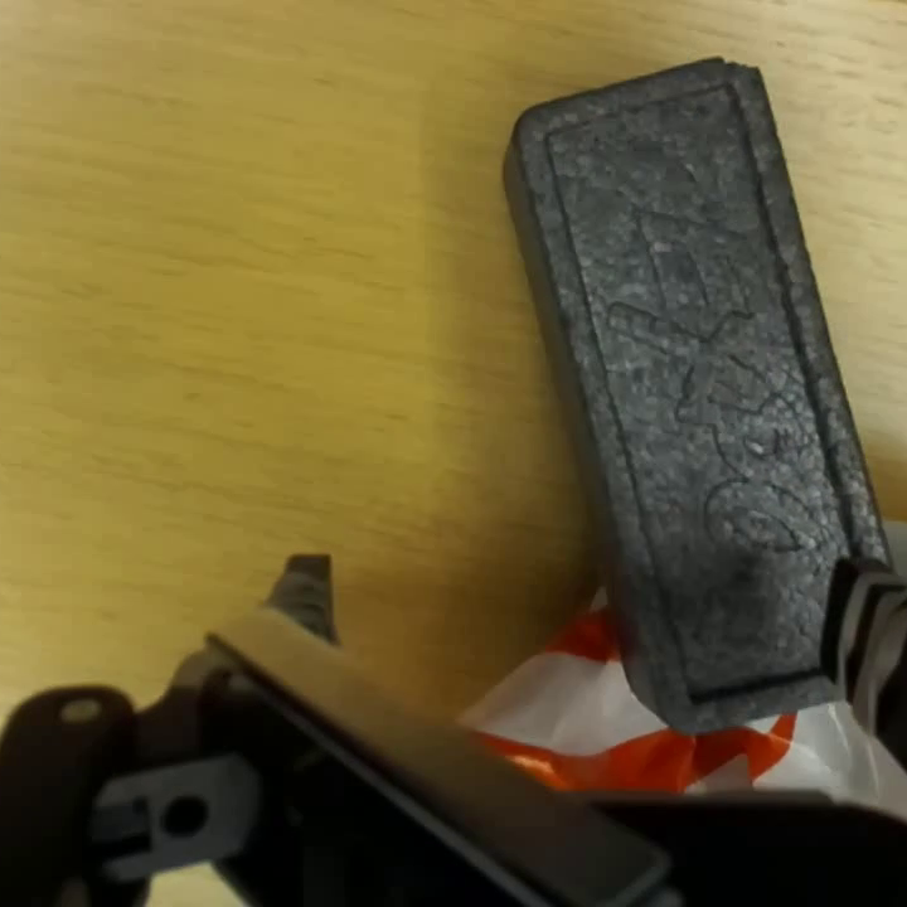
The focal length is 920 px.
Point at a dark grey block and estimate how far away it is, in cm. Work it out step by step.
Pixel: (695, 367)
Opposite edges: (624, 82), (783, 712)
Apparent size = sqrt((783 - 624)^2 + (712 - 82)^2) = 650 px
Physical size ≈ 12.2 cm
Depth = focal length * physical size / apparent size = 920 * 12.2 / 650 = 17.3 cm
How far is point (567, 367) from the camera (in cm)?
17.5
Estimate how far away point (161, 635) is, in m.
0.240
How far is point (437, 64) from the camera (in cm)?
20.2
